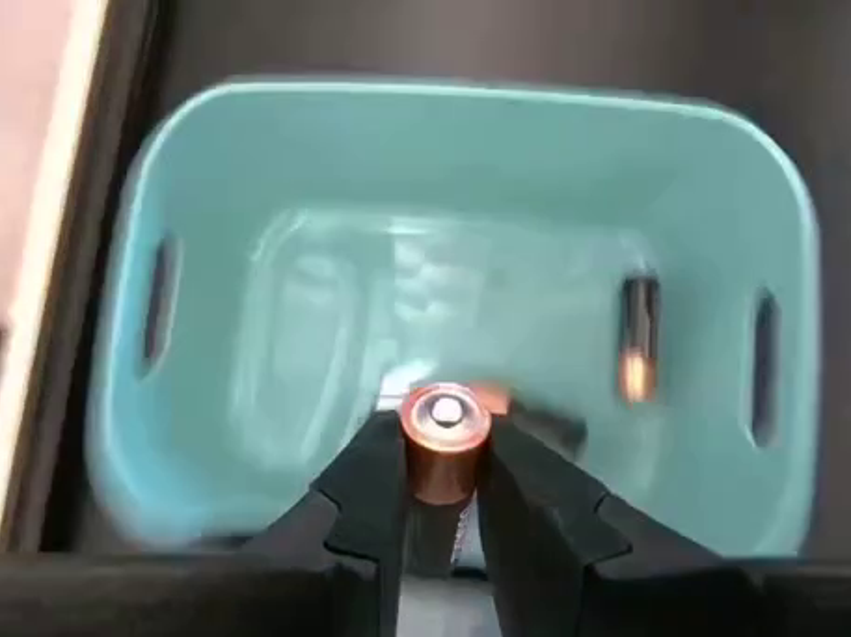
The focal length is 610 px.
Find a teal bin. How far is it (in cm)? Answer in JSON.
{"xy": [250, 222], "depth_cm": 23.9}
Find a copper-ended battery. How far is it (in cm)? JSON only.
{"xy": [442, 427], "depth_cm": 9.3}
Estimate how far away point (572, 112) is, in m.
0.199
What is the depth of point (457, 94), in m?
0.193
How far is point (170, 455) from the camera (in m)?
0.195
